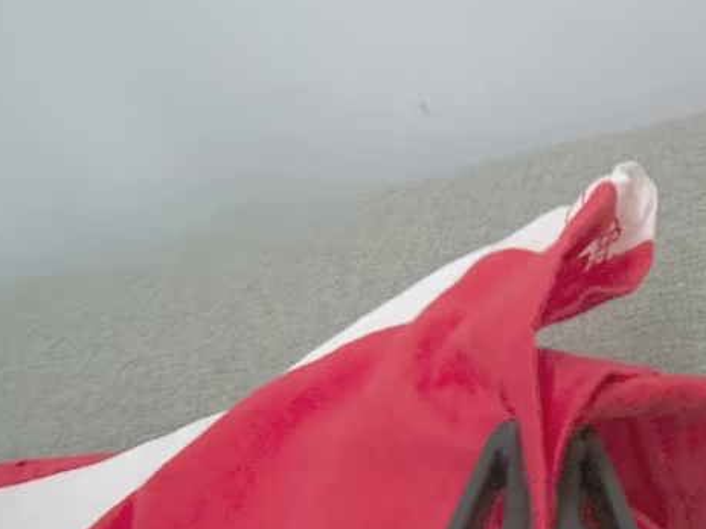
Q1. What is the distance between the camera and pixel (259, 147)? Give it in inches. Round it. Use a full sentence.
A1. The estimated depth of pixel (259, 147) from the camera is 25 inches.

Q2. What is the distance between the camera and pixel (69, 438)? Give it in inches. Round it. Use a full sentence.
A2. The estimated depth of pixel (69, 438) from the camera is 12 inches.

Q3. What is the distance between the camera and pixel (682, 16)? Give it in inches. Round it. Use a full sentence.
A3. The estimated depth of pixel (682, 16) from the camera is 19 inches.

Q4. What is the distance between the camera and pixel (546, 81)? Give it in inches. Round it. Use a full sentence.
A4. The estimated depth of pixel (546, 81) from the camera is 21 inches.

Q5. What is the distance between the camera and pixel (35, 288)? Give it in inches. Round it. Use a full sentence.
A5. The estimated depth of pixel (35, 288) from the camera is 16 inches.

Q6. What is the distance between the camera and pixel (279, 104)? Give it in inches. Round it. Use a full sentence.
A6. The estimated depth of pixel (279, 104) from the camera is 24 inches.

